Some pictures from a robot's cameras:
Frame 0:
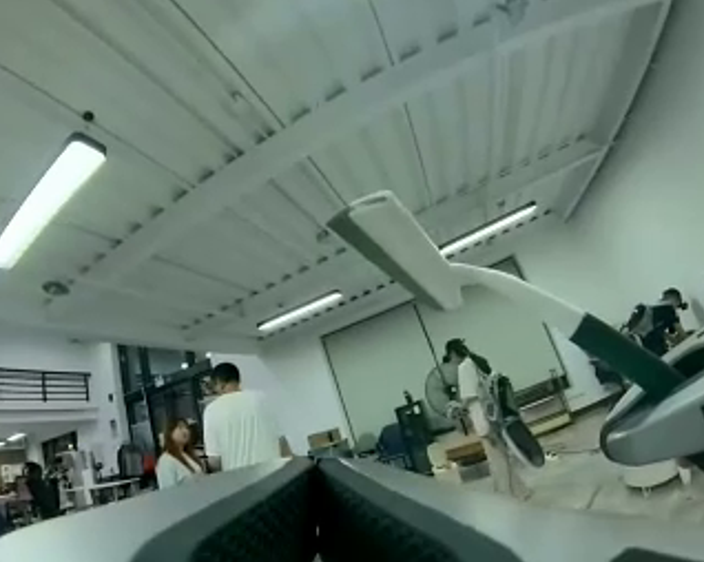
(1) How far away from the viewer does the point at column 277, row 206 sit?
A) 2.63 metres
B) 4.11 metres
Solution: A
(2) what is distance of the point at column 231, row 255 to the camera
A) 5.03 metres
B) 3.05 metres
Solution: B
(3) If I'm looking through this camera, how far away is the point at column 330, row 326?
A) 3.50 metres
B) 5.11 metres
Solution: B
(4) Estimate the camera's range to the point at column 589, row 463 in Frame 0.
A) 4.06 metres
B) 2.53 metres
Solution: B
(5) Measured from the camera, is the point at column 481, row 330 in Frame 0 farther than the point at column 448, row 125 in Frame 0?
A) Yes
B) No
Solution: A
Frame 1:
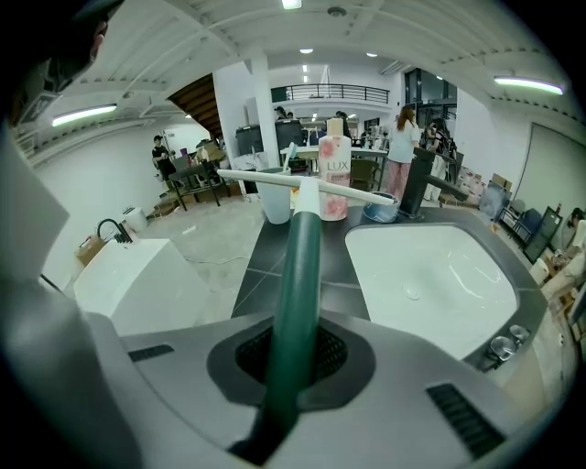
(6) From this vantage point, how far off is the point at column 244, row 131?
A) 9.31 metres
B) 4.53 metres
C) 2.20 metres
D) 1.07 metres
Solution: C
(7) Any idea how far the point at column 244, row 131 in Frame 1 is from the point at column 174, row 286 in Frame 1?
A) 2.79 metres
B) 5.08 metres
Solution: A
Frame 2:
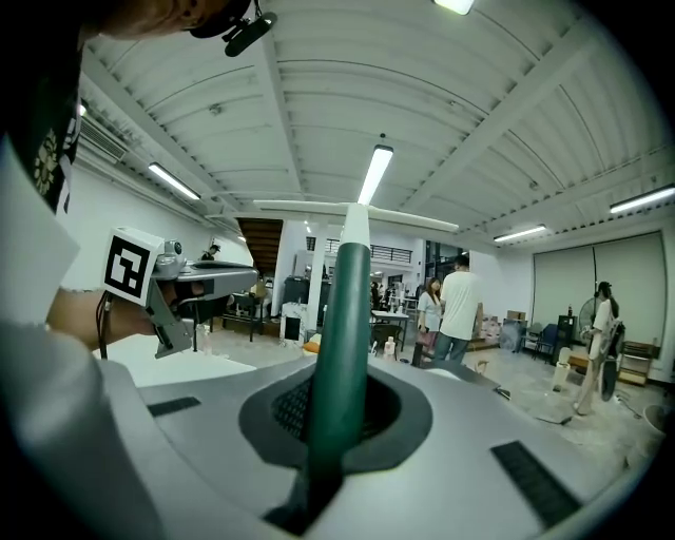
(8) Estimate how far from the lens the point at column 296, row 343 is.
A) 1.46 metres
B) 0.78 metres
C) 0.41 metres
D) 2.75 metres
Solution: D
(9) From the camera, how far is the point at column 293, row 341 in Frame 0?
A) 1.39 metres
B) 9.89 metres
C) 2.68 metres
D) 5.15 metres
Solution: D
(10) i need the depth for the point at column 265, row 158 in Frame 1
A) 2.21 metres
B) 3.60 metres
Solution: A
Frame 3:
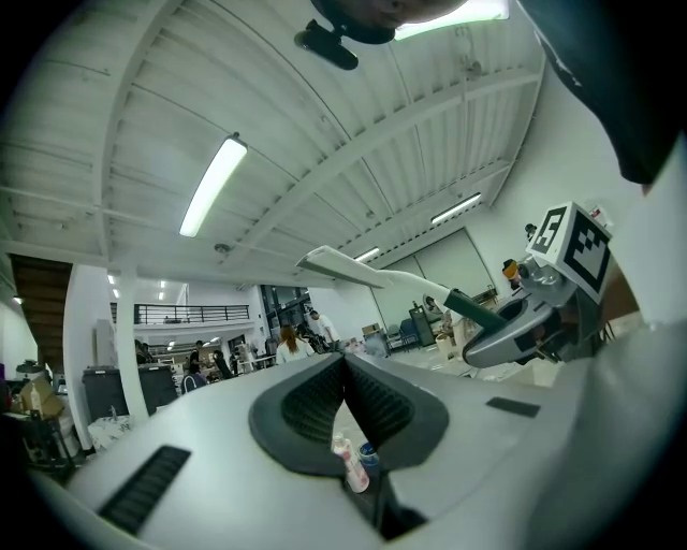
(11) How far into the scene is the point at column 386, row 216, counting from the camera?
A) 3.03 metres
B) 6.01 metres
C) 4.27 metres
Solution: A
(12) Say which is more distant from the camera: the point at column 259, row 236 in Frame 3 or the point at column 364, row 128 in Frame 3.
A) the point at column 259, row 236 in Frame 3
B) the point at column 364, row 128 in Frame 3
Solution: A
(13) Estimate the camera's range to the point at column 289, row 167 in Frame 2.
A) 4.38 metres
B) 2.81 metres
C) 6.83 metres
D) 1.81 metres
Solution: D
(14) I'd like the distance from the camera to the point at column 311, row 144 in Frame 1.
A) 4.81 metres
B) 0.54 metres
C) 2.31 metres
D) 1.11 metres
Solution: C
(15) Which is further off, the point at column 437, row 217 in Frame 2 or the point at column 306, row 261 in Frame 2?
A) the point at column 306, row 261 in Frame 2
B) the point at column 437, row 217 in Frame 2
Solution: A
